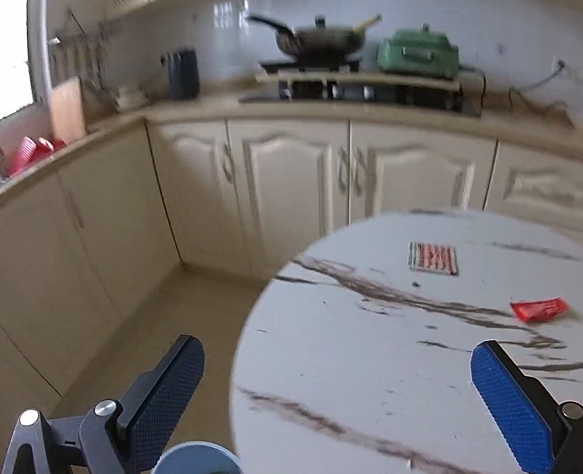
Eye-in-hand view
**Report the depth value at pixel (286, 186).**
Close to 42.4 in.

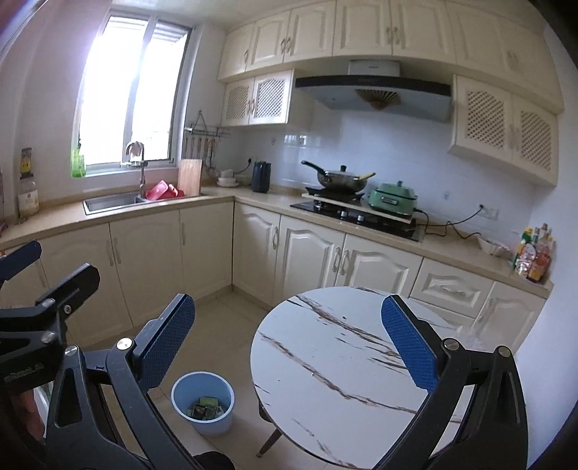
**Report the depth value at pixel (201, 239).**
Close to 50.1 in.

